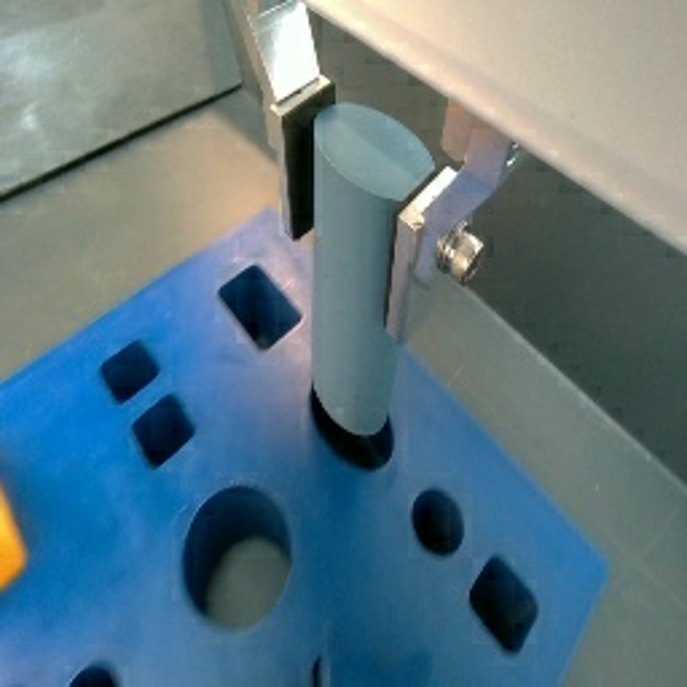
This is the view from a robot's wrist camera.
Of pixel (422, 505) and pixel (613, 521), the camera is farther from pixel (613, 521).
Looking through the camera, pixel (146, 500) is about 0.173 m away.
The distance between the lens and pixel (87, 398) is 0.193 m.
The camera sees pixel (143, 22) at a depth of 0.379 m.
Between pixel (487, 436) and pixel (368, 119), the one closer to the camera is pixel (368, 119).
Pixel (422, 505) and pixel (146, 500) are 0.120 m apart.
